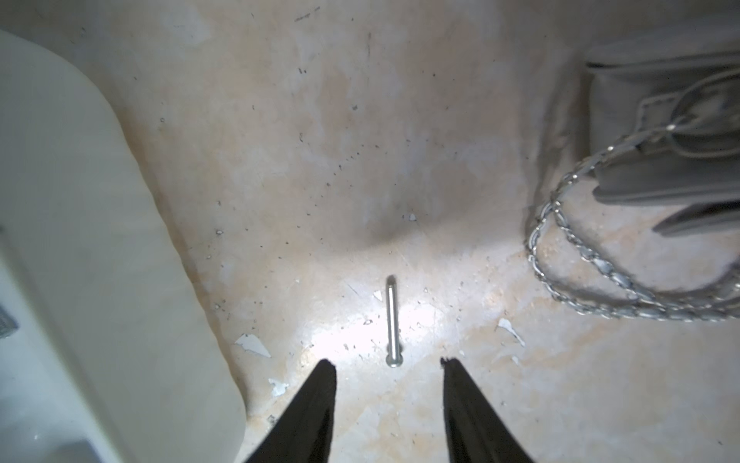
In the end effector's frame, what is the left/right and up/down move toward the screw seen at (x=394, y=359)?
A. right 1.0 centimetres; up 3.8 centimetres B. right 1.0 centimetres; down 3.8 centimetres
B
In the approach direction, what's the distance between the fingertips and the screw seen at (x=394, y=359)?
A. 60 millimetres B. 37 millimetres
B
